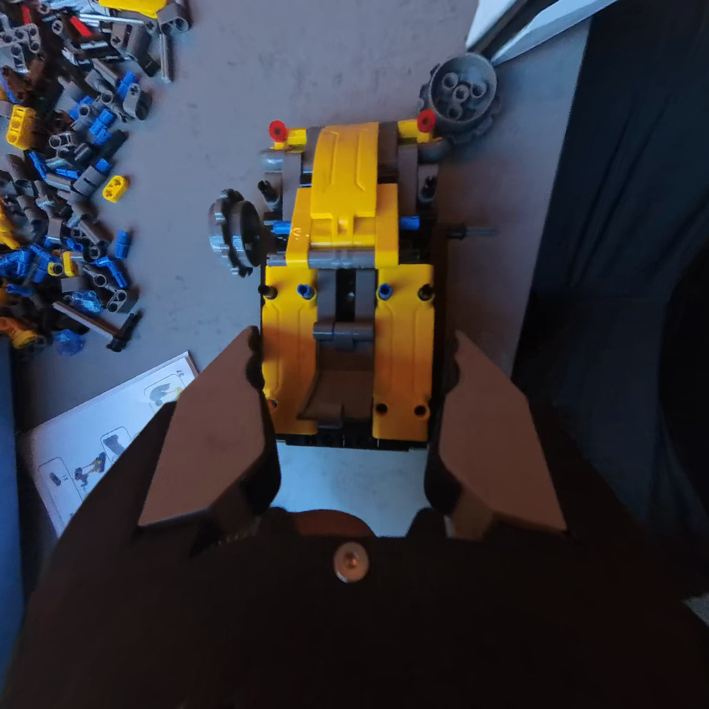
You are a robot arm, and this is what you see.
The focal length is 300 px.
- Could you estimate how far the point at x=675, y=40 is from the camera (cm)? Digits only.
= 22.0
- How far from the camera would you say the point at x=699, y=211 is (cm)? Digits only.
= 22.6
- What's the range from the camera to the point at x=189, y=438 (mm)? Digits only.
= 76
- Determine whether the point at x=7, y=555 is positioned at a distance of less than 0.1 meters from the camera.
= No
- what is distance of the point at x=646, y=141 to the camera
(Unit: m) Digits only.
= 0.235
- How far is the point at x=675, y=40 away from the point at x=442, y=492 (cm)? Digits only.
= 37.3
